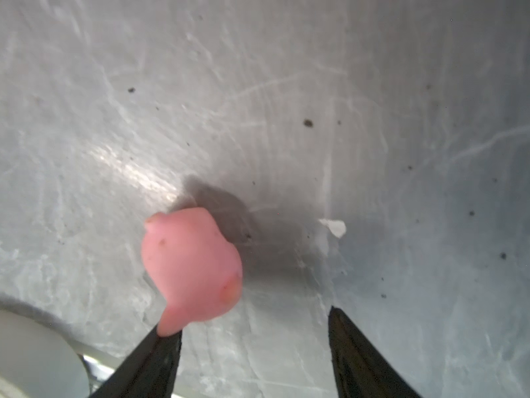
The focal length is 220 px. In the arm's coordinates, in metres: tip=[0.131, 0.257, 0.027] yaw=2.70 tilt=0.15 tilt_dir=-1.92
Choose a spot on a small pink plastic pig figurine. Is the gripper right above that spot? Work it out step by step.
Small pink plastic pig figurine: at (192, 261)
Where the gripper would land: (252, 290)
Offset right in the image ≈ -0.022 m
Offset up in the image ≈ 0.030 m
Image right, in the arm's axes = (cos(yaw), sin(yaw)) = (cos(2.70), sin(2.70)) = (-0.904, 0.427)
Image up, in the arm's axes = (-sin(yaw), cos(yaw)) = (-0.427, -0.904)
Move = offset right × image right + offset up × image up = -0.022 × (-0.904, 0.427) + 0.030 × (-0.427, -0.904) = (0.007, -0.037) m
New position = tip + move = (0.131, 0.257) + (0.007, -0.037) = (0.138, 0.220) m
Length of the move = √(0.007² + (-0.037)²) = 0.038 m
Lined up (within 0.02 m)? 0.038 ≥ 0.02, so no
